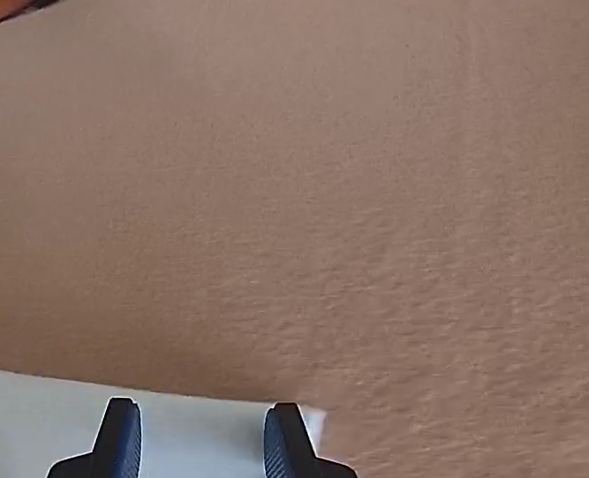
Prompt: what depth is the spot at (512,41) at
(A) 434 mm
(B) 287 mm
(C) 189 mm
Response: C

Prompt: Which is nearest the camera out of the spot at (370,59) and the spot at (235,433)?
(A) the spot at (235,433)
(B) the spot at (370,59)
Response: A

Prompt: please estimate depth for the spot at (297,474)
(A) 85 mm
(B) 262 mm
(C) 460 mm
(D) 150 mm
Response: A

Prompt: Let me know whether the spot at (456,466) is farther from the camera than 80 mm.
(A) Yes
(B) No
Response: A

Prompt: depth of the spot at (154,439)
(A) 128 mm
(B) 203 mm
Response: A

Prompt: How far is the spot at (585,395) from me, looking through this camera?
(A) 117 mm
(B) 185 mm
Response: A

